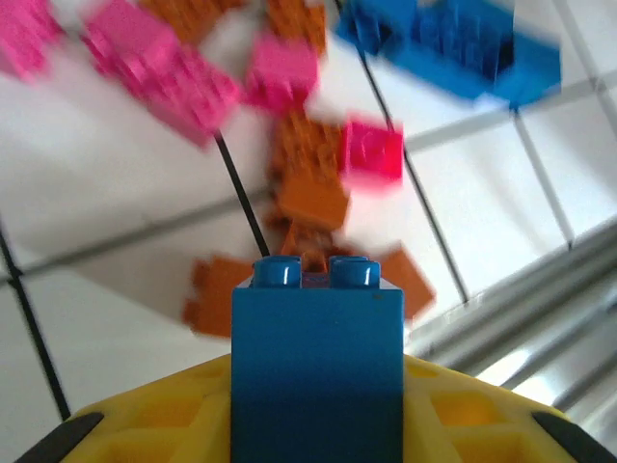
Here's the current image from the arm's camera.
[request] Wedging a spacer between the pink brick @ (196, 96) and the orange brick @ (399, 269), should it be placed just left or right of the orange brick @ (399, 269) in the image?
A. right
B. left
[reply] B.
[request] If the pink brick @ (196, 96) is handed over to where the orange brick @ (399, 269) sits, which way does it travel in the image, left or right?
A. left
B. right
[reply] B.
[request] Suppose a lens blur is added that grows stronger with distance from the camera. Which of the small magenta-pink studded plastic brick @ (283, 72) or the blue brick @ (318, 342) would be more blurred?
A. the small magenta-pink studded plastic brick
B. the blue brick
[reply] A.
